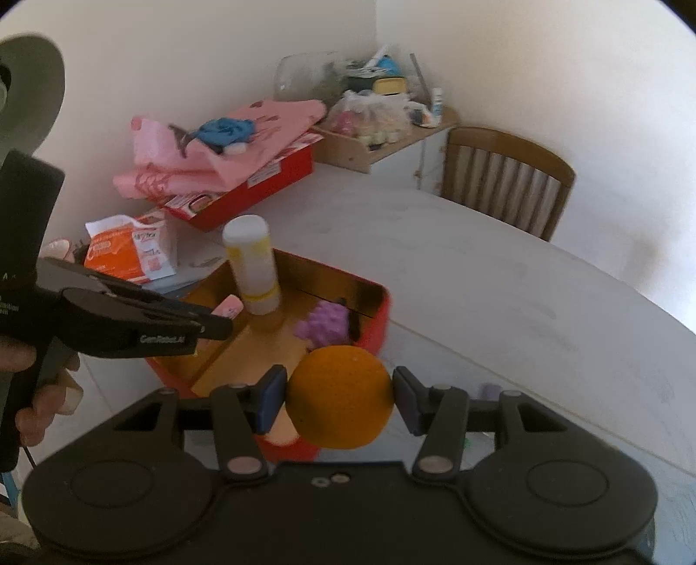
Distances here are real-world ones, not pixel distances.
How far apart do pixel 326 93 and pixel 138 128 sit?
1.765 ft

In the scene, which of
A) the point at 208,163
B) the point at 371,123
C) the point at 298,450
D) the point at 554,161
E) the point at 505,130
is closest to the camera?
the point at 298,450

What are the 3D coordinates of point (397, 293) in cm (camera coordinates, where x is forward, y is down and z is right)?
(39.4, -0.4, 7.0)

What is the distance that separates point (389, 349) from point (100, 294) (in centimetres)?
27.2

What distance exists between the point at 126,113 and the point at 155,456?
68.3 centimetres

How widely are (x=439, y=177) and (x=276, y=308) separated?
35.30 inches

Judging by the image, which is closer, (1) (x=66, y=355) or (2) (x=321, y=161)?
(1) (x=66, y=355)

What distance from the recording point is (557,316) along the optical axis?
35.5cm

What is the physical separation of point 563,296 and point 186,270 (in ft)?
1.781

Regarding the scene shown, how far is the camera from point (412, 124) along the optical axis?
2.790 ft

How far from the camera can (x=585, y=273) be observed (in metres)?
0.414

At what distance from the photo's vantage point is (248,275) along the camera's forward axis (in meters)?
0.318

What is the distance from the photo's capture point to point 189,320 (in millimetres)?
176

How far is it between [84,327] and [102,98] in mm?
591

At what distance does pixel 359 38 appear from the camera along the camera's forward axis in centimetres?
85.3

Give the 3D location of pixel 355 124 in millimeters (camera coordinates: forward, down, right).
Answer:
(659, -389, 33)

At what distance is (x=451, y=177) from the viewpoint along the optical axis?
104.7cm

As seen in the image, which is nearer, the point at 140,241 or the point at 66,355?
the point at 66,355

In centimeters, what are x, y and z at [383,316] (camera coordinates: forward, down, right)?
(29.5, 1.8, 4.0)

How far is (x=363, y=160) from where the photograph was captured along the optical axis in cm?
63.7

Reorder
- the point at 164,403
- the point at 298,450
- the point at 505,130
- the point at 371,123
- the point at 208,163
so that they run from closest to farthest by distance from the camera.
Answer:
the point at 164,403 → the point at 298,450 → the point at 208,163 → the point at 371,123 → the point at 505,130

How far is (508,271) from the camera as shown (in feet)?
1.375
